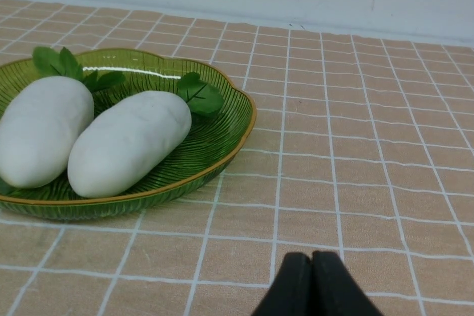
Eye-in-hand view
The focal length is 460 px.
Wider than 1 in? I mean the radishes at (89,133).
yep
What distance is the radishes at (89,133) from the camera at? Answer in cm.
33.4 cm
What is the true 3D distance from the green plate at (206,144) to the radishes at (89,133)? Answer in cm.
10.1 cm
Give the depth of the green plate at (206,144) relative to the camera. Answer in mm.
407 mm
